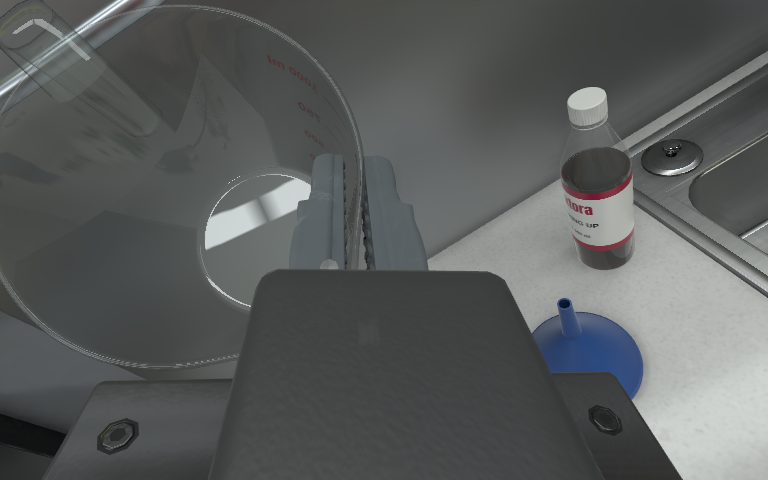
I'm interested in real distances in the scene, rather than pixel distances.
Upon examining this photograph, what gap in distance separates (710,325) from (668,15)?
369mm

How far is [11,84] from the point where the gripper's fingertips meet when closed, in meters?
0.257

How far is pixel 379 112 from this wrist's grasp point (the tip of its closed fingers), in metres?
0.317

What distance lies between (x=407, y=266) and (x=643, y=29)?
57.0cm

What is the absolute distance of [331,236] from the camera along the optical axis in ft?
0.369

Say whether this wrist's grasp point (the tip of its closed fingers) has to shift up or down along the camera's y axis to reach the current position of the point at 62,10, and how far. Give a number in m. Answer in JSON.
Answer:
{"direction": "up", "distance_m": 0.153}

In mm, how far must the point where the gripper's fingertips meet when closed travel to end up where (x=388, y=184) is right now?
28

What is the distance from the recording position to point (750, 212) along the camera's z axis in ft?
1.952

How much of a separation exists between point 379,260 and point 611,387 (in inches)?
2.28

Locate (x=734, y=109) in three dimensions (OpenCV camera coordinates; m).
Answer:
(0.467, -0.174, 0.555)

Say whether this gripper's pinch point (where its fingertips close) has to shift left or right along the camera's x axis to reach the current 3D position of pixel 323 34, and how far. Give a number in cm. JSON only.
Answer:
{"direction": "left", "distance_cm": 4.5}

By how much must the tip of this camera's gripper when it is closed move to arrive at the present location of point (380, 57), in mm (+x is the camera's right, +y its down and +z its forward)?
(9, -160, 259)

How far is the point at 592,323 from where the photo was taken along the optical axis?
16.57 inches

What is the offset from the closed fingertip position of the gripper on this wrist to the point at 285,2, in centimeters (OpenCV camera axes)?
(-7.5, -18.4, 20.3)

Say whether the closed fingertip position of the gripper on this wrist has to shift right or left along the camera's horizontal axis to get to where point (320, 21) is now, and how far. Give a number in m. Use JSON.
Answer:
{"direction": "left", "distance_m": 0.046}

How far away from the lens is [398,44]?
0.423 m

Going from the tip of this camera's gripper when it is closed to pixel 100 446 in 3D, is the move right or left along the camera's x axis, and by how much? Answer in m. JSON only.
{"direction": "left", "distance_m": 0.023}

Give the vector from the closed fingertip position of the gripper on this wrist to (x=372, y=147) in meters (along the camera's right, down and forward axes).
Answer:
(-0.001, -0.081, 0.318)

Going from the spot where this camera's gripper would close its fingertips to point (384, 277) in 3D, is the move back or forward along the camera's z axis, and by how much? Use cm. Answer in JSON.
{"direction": "back", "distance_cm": 11.6}

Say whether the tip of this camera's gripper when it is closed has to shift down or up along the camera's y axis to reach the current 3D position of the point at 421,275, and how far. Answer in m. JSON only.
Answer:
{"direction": "down", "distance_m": 0.031}
